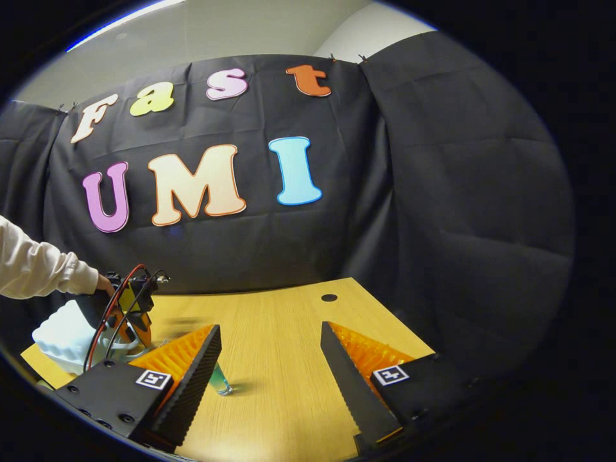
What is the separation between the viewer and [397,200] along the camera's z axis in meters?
0.863

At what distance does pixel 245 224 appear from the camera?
73.7cm

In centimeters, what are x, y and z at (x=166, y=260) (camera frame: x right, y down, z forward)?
(-56.2, 13.3, 67.6)

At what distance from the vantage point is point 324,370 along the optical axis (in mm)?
368

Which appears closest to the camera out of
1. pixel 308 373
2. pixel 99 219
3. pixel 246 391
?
pixel 246 391

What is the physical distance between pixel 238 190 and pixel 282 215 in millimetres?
202

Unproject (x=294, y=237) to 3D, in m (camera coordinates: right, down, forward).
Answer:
(-0.052, 0.026, 0.785)

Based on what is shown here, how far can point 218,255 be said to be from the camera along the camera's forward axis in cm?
72.7

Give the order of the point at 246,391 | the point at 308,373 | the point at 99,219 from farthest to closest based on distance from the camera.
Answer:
the point at 99,219
the point at 308,373
the point at 246,391

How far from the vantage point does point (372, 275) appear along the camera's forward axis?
2.914ft

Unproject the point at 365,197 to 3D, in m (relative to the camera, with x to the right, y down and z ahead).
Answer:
(0.248, -0.161, 0.844)

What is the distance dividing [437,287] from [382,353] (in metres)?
0.807

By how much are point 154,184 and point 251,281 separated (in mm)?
609

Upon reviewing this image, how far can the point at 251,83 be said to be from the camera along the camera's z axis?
75.3cm

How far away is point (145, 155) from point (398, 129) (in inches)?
44.27

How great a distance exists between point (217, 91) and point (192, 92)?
12.9 centimetres

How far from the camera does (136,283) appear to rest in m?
0.323

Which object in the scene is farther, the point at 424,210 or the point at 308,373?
the point at 424,210

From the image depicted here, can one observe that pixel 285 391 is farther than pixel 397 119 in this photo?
No

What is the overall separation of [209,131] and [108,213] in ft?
2.030

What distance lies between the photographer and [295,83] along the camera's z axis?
79.6 centimetres

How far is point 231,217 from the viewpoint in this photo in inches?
28.52

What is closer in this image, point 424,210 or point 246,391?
point 246,391
